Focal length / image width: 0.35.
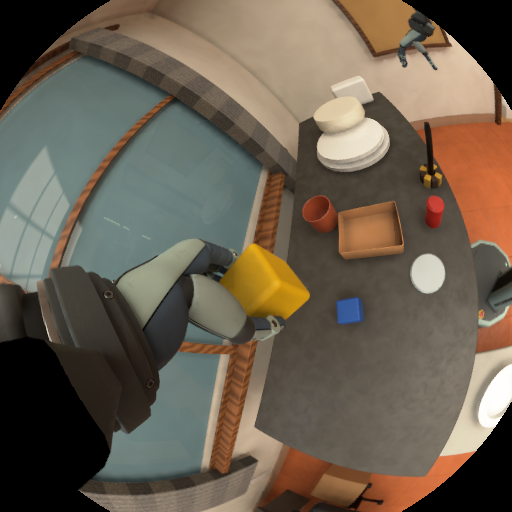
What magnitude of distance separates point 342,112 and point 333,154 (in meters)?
0.24

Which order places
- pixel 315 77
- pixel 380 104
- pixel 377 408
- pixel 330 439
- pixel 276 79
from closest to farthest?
pixel 377 408
pixel 330 439
pixel 380 104
pixel 315 77
pixel 276 79

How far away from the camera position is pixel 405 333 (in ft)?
1.03

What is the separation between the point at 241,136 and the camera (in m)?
0.77

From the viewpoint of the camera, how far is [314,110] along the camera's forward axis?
1390 millimetres

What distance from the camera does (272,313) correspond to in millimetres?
128

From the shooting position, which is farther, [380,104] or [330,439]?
[380,104]

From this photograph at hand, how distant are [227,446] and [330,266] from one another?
37.77 inches

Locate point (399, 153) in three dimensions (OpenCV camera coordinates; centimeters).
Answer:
(57.4, -41.0, 45.9)

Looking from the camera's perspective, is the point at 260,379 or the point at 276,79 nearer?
the point at 260,379

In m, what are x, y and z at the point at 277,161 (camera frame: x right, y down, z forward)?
(0.124, -0.543, 0.916)

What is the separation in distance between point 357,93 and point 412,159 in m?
0.60

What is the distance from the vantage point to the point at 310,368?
46.2cm

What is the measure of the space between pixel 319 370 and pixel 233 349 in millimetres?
384

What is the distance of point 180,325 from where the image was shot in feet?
0.21

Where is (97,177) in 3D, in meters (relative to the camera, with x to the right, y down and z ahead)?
(-0.506, -0.250, 0.365)

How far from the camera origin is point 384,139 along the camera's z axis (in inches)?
19.27

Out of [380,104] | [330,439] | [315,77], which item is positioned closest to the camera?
[330,439]

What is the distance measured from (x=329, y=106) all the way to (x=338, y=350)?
1095 millimetres

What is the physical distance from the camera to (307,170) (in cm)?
80.3

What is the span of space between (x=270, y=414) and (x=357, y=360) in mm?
377

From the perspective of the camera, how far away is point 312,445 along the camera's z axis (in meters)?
0.31

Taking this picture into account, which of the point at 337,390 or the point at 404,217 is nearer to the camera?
the point at 337,390
